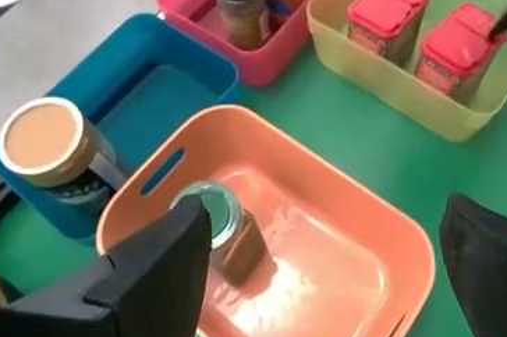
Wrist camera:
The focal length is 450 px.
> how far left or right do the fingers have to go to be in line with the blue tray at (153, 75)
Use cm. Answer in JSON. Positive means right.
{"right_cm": -14.2}
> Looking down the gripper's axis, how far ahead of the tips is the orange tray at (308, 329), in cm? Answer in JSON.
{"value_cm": 17.6}
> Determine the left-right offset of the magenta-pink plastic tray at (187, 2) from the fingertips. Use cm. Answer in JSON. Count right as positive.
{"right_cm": -10.8}
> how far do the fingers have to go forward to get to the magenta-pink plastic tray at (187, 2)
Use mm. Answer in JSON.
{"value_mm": 380}
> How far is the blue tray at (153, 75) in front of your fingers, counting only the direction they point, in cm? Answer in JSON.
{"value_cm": 35.2}
